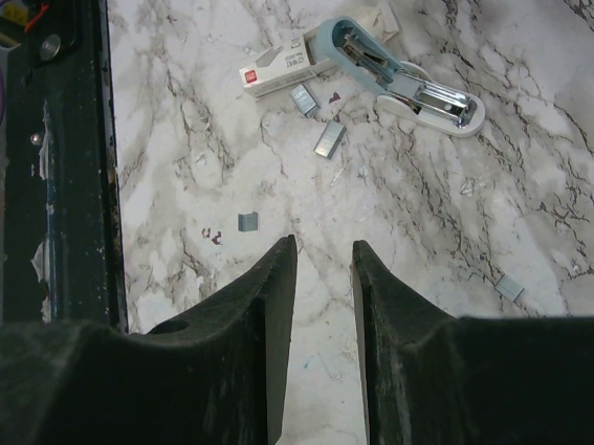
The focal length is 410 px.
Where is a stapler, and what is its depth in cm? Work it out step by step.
Position in the image: (401, 84)
Opposite edges: (318, 35), (475, 133)
Apparent span = √((475 − 318)² + (133 − 35)²) = 185 px
True span ≈ 11.1 cm
Depth = focal length × true span / apparent span = 410 × 11.1 / 185 = 24.6 cm
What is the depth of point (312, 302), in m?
0.271
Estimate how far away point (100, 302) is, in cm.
33.6
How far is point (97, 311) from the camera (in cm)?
33.5
